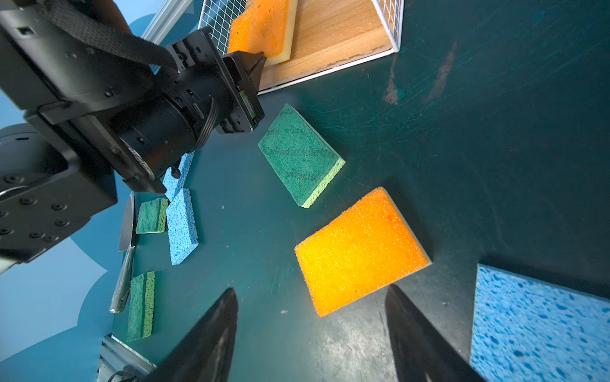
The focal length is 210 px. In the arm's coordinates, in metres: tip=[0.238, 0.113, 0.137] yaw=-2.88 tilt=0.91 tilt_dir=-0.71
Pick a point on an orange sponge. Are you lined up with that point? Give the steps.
Orange sponge: at (365, 251)
Going straight down, the gripper lands at: (383, 272)
Gap right in the picture ≈ -0.016 m
Gap up in the picture ≈ 0.016 m
Picture right, in the arm's axes = (cos(yaw), sin(yaw)) = (cos(-2.88), sin(-2.88)) = (-0.966, -0.259)
Picture up, in the arm's axes = (-sin(yaw), cos(yaw)) = (0.259, -0.966)
Move = gap right · picture right + gap up · picture up = -0.016 · (-0.966, -0.259) + 0.016 · (0.259, -0.966) = (0.020, -0.011) m
Target = tip + move = (0.238, 0.113) + (0.020, -0.011) = (0.258, 0.102) m
Length of the move = √(0.020² + (-0.011)²) = 0.023 m
Lined up (within 0.02 m)? 0.023 ≥ 0.02, so no
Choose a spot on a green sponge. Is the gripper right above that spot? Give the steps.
Green sponge: at (306, 162)
Going straight down, the gripper lands at: (383, 272)
Gap right in the picture ≈ -0.081 m
Gap up in the picture ≈ 0.106 m
Picture right, in the arm's axes = (cos(yaw), sin(yaw)) = (cos(-2.88), sin(-2.88)) = (-0.966, -0.259)
Picture up, in the arm's axes = (-sin(yaw), cos(yaw)) = (0.259, -0.966)
Move = gap right · picture right + gap up · picture up = -0.081 · (-0.966, -0.259) + 0.106 · (0.259, -0.966) = (0.106, -0.081) m
Target = tip + move = (0.238, 0.113) + (0.106, -0.081) = (0.344, 0.032) m
Length of the move = √(0.106² + (-0.081)²) = 0.133 m
Lined up (within 0.02 m)? 0.133 ≥ 0.02, so no
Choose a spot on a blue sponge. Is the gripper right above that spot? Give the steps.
Blue sponge: at (181, 219)
Going straight down, the gripper lands at: (383, 272)
Gap right in the picture ≈ -0.390 m
Gap up in the picture ≈ 0.055 m
Picture right, in the arm's axes = (cos(yaw), sin(yaw)) = (cos(-2.88), sin(-2.88)) = (-0.966, -0.259)
Picture up, in the arm's axes = (-sin(yaw), cos(yaw)) = (0.259, -0.966)
Move = gap right · picture right + gap up · picture up = -0.390 · (-0.966, -0.259) + 0.055 · (0.259, -0.966) = (0.391, 0.048) m
Target = tip + move = (0.238, 0.113) + (0.391, 0.048) = (0.629, 0.161) m
Length of the move = √(0.391² + 0.048²) = 0.394 m
Lined up (within 0.02 m)? 0.394 ≥ 0.02, so no
